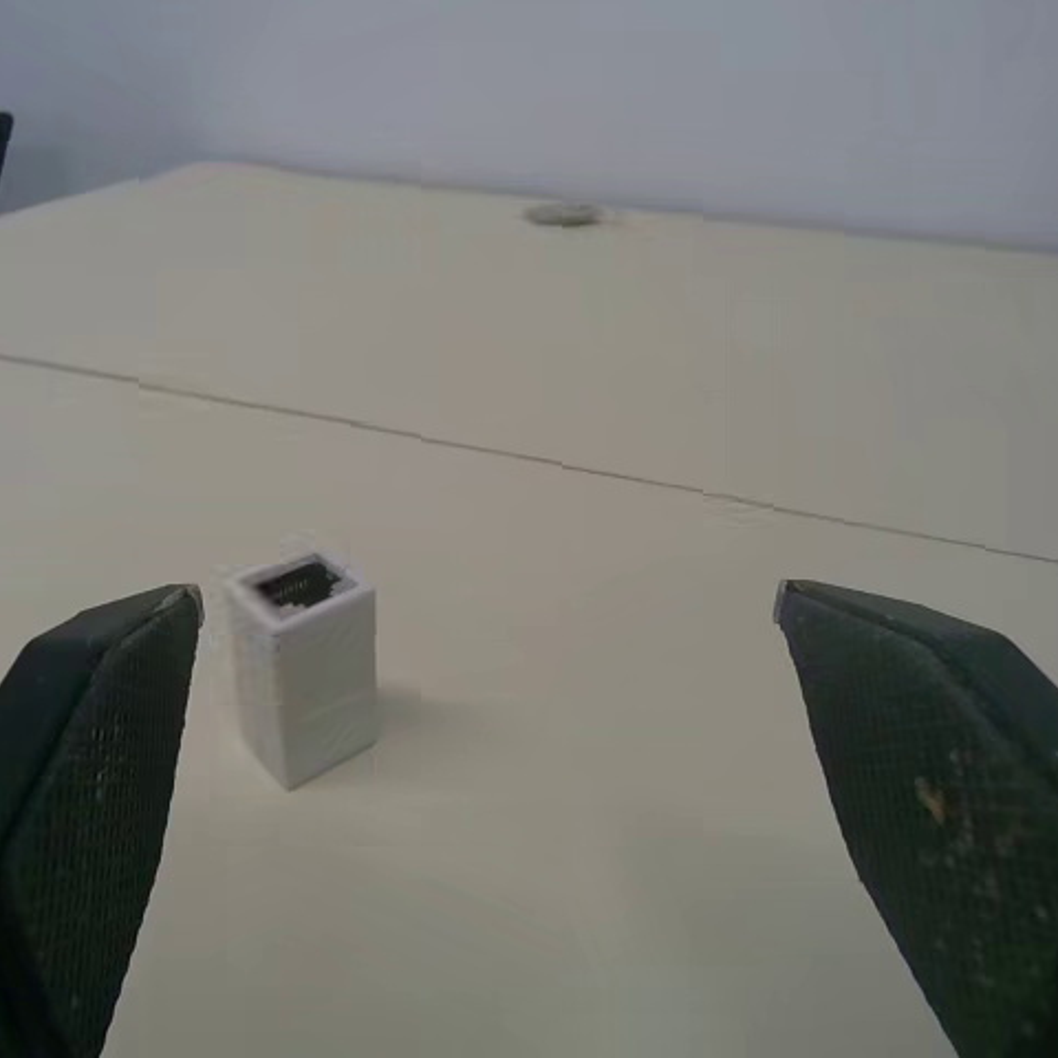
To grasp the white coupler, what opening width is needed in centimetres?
Best guess: 2.5 centimeters.

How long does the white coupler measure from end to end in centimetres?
Around 4.0 centimeters, longest side.

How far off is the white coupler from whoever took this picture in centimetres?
Roughly 14.9 centimeters from the viewpoint.

